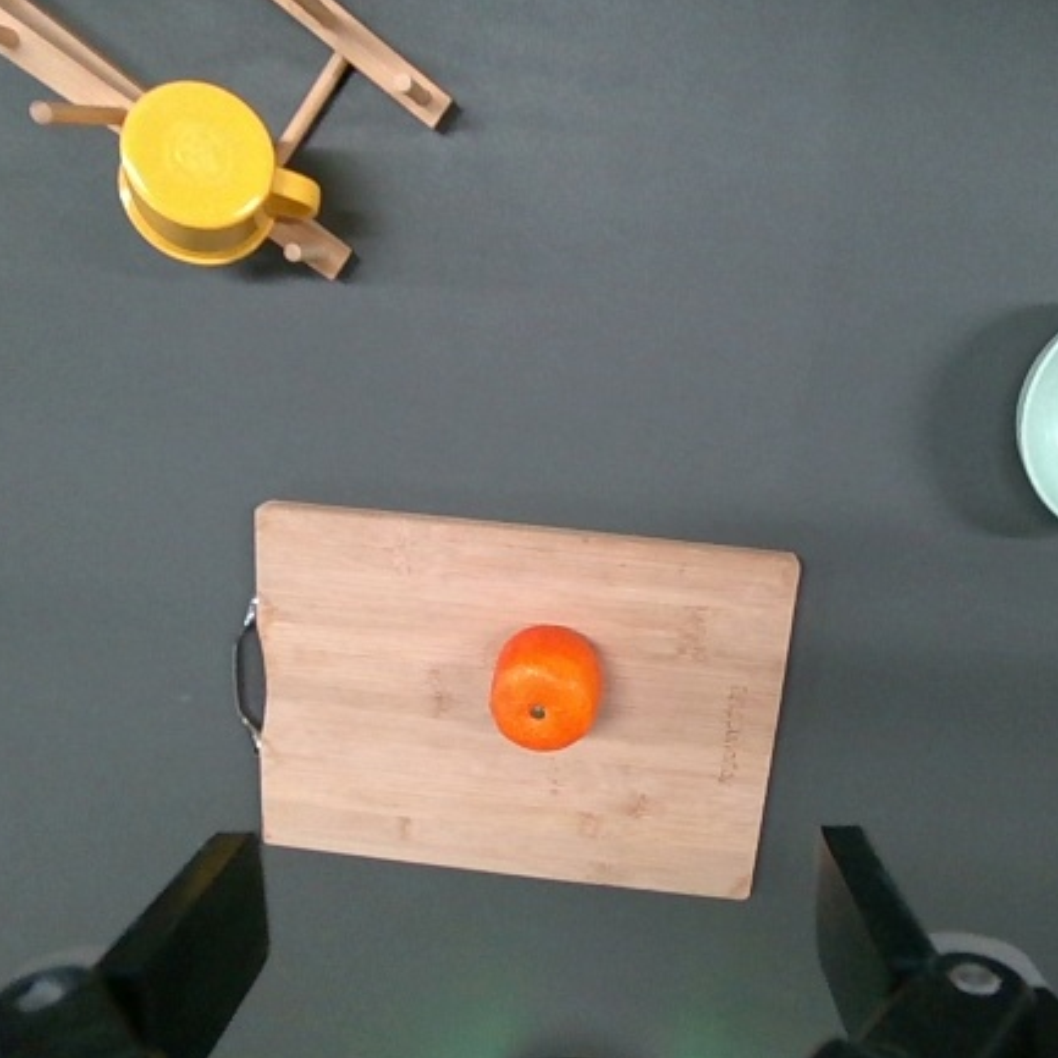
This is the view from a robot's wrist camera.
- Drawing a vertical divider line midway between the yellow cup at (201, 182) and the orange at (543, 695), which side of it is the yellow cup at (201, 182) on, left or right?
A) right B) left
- B) left
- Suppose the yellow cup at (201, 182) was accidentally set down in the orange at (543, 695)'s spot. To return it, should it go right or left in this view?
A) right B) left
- B) left
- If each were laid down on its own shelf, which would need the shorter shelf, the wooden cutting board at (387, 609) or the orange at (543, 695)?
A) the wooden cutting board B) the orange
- B) the orange
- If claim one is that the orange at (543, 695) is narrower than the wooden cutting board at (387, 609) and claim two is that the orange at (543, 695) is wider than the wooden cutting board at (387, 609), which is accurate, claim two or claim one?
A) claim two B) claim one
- B) claim one
